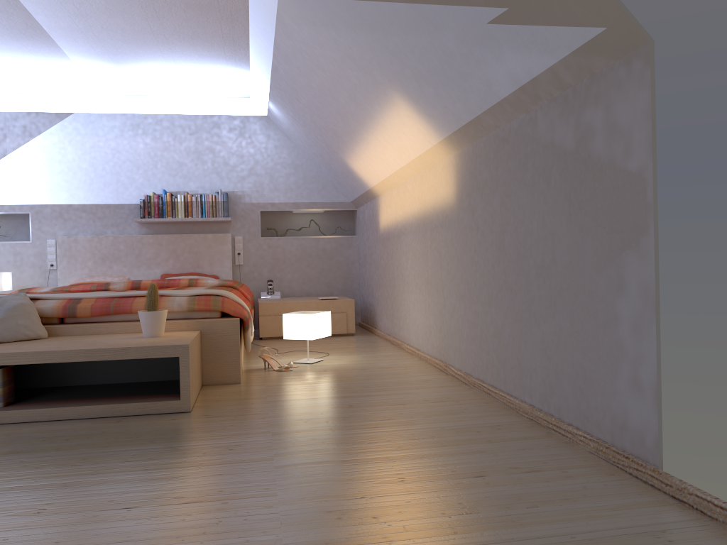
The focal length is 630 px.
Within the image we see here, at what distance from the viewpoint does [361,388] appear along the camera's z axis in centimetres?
326

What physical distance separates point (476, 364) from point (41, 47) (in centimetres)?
411

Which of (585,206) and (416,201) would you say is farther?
(416,201)

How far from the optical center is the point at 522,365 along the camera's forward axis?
265 centimetres

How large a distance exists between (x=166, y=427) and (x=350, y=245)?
4.25 meters

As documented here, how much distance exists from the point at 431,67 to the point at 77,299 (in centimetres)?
230

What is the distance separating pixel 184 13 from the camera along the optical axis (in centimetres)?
428

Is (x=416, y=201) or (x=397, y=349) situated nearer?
(x=416, y=201)

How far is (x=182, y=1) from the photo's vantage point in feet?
13.4

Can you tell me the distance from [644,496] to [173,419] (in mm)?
1868

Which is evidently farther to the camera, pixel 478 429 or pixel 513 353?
pixel 513 353

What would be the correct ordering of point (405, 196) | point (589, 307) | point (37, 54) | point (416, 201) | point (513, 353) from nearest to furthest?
point (589, 307) < point (513, 353) < point (416, 201) < point (405, 196) < point (37, 54)

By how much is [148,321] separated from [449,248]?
5.46ft

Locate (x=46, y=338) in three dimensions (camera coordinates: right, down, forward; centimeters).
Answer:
(-162, 34, 321)

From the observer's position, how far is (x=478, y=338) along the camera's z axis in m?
3.15

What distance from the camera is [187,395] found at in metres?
2.82

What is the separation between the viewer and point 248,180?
21.2ft

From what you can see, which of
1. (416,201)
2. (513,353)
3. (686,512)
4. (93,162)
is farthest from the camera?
(93,162)

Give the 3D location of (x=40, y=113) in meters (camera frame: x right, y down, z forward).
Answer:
(-3.13, -1.54, 6.12)

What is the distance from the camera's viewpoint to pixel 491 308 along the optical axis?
9.74 feet

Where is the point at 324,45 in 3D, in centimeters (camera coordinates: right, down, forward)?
(-23, -133, 369)

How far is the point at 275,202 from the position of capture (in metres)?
6.51

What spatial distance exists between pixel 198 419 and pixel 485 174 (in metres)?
1.72
